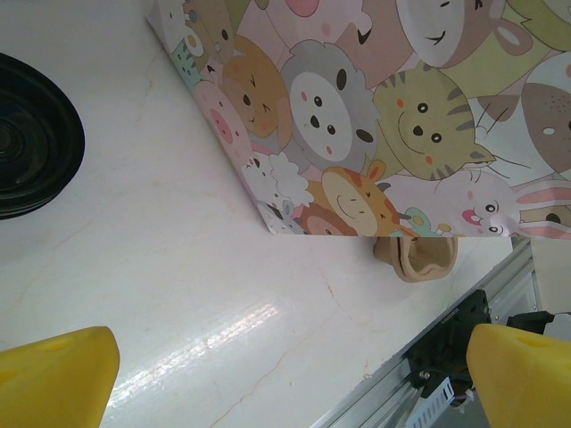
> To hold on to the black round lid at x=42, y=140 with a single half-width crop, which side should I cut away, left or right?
right
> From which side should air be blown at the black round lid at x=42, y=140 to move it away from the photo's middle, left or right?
right
